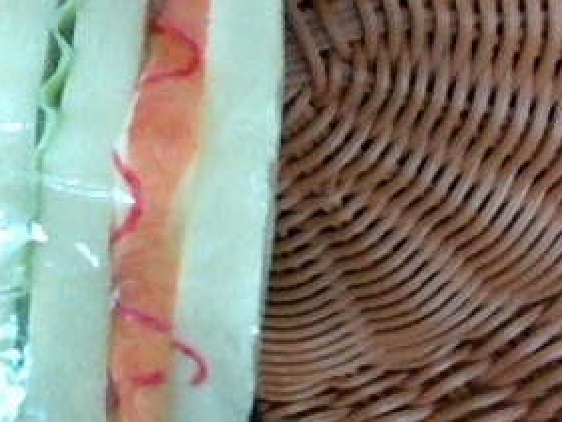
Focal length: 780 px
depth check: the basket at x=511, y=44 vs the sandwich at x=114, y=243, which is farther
The basket.

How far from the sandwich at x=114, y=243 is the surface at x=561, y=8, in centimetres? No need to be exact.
11 centimetres.

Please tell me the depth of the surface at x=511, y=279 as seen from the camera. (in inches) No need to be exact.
8 inches.

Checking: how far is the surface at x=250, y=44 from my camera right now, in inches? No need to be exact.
5 inches.

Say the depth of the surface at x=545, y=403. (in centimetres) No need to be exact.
21 centimetres.

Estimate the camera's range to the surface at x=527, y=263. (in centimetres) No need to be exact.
21 centimetres.

